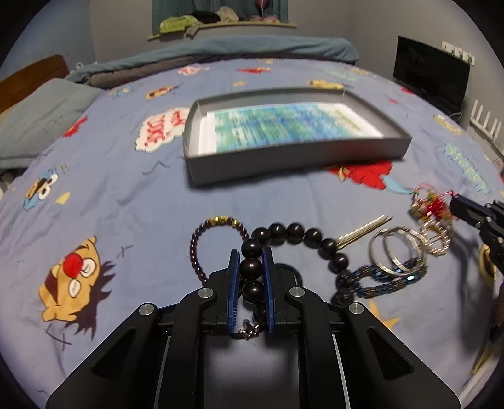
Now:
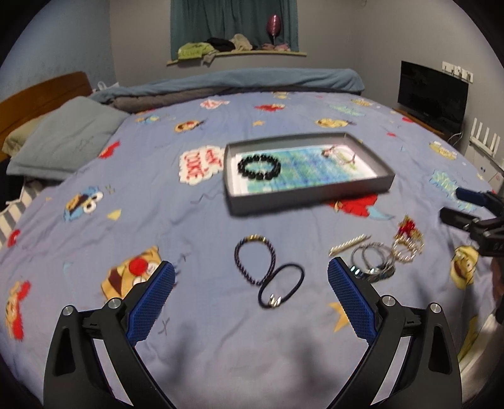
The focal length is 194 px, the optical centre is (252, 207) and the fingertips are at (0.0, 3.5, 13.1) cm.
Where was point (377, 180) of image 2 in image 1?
[390, 141]
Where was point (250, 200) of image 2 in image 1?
[216, 163]
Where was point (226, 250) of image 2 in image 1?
[180, 240]
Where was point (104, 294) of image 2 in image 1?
[42, 301]
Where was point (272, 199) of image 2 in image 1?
[247, 161]
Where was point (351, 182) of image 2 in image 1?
[357, 141]
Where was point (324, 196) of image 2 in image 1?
[322, 159]
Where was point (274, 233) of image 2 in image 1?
[252, 212]
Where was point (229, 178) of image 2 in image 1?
[194, 139]
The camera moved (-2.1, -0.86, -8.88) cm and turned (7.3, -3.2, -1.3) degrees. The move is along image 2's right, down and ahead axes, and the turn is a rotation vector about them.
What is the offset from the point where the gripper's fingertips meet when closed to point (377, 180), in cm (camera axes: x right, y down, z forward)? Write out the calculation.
Match in image 1: (390, 141)
Lens distortion: too large to triangulate
Depth by eye ~ 27.6 cm
Right of the camera ~ 21.0 cm
Down from the camera ~ -4.6 cm
Offset = (right, down, depth) - fingertips = (21.0, -4.6, 27.6) - (0.0, 3.5, 13.1) = (21.0, -8.1, 14.5) cm
Between the fingers? no
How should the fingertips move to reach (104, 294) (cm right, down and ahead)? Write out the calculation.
Match in image 1: (42, 301)
Lens distortion: too large to triangulate
Depth by eye ~ 17.3 cm
Right of the camera ~ -18.6 cm
Down from the camera ~ 10.8 cm
Offset = (right, down, depth) - fingertips = (-18.6, 10.8, 17.3) - (0.0, 3.5, 13.1) = (-18.6, 7.3, 4.2) cm
Between the fingers? no
